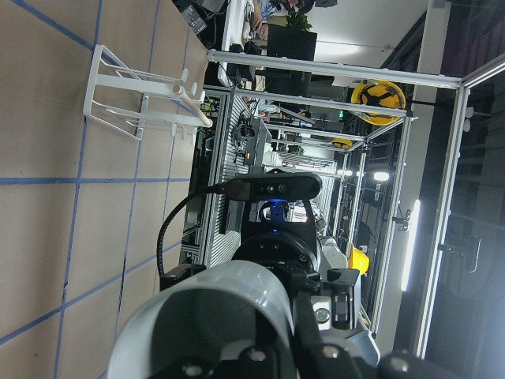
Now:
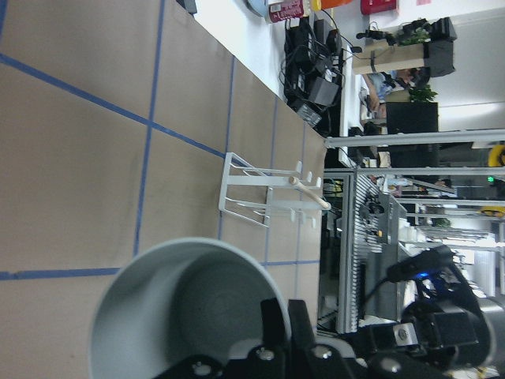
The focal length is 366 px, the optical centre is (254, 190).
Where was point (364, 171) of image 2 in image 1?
[240, 92]
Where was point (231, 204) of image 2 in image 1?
[99, 109]
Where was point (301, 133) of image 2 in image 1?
[184, 39]
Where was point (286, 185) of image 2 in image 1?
[168, 94]
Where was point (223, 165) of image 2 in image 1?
[91, 60]
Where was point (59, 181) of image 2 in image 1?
out of view
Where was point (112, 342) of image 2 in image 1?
out of view
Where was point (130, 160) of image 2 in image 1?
out of view
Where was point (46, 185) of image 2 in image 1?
out of view
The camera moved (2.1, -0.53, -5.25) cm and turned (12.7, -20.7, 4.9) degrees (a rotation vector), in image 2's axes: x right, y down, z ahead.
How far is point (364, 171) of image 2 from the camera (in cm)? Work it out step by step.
In image 1: (240, 92)
Lens distortion: small
With the camera's turn undone = (240, 92) rotated by (-12.7, 20.7, -4.9) degrees = (370, 169)
Disparity in x = 370 - 364 = 6 px, too small to triangulate
Depth by eye ≈ 201.3 cm
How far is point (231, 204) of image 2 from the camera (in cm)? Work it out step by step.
In image 1: (99, 109)
Lens distortion: small
With the camera's turn undone = (99, 109) rotated by (-12.7, 20.7, -4.9) degrees = (239, 202)
Disparity in x = 239 - 231 = 8 px, too small to triangulate
Depth by eye ≈ 83.6 cm
